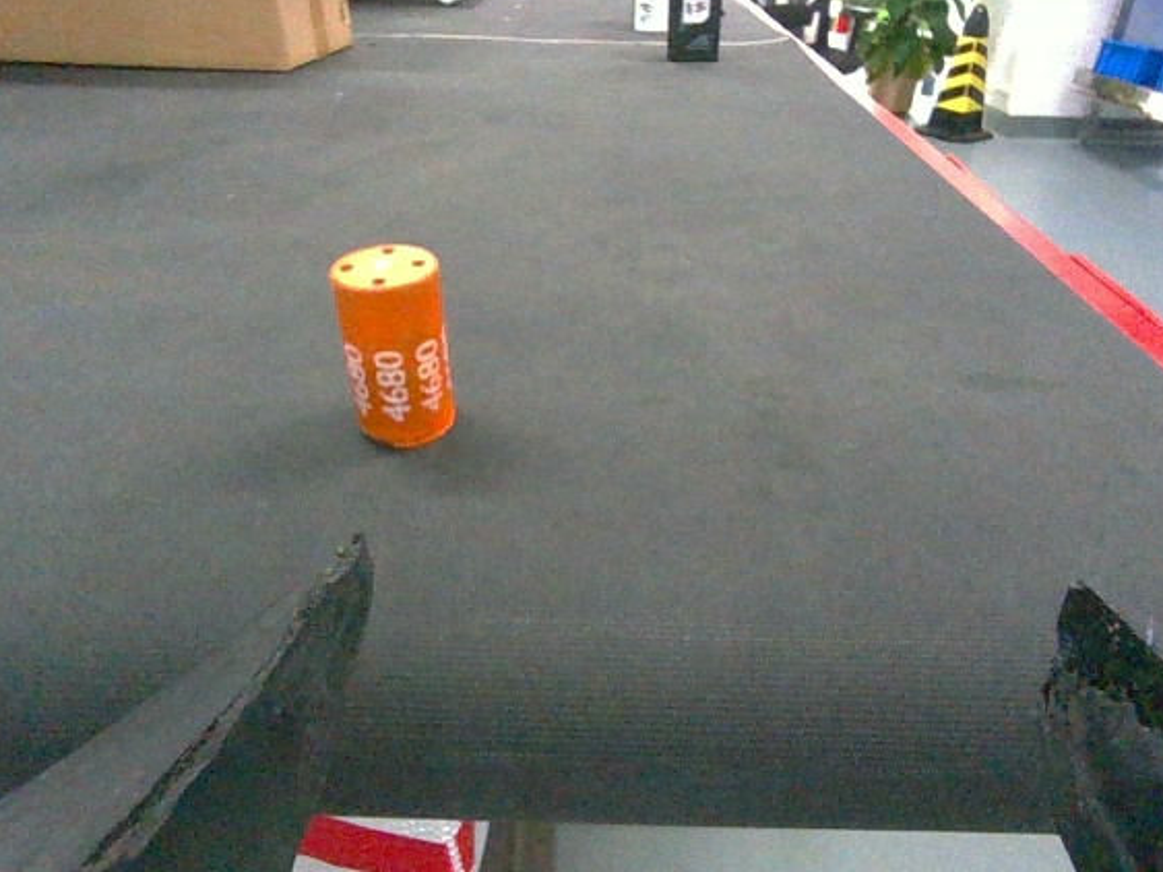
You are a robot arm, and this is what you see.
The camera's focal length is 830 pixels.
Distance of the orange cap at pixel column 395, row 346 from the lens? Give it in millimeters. Somewhere near 343 millimeters.
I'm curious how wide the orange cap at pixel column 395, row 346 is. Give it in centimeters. Approximately 4.3 centimeters.
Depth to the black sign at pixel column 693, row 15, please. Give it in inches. About 48.1 inches from the camera.
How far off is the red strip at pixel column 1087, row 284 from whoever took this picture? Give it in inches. It's roughly 22.2 inches from the lens.
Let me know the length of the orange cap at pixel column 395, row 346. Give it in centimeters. That's around 9.1 centimeters.
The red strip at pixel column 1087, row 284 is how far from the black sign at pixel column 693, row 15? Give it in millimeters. Just about 842 millimeters.
